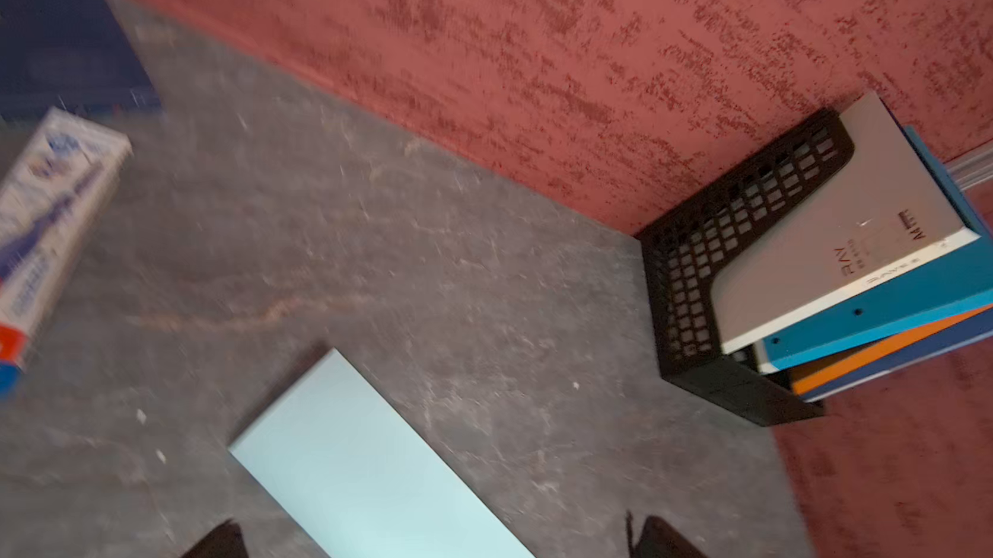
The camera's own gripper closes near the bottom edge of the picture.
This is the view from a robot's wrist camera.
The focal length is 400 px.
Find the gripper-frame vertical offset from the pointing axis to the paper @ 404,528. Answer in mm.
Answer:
Down by 192 mm.
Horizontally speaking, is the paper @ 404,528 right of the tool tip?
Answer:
No.
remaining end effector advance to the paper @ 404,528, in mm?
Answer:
145 mm.
